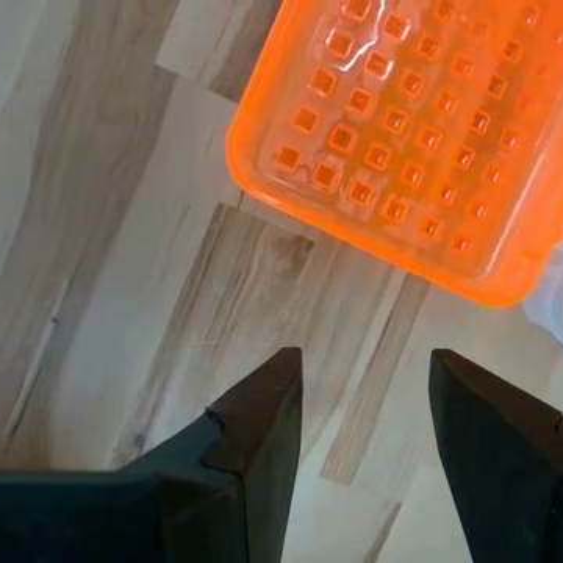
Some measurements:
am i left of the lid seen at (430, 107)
yes
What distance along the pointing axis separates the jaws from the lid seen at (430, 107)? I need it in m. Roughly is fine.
0.13
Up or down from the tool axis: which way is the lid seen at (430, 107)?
up
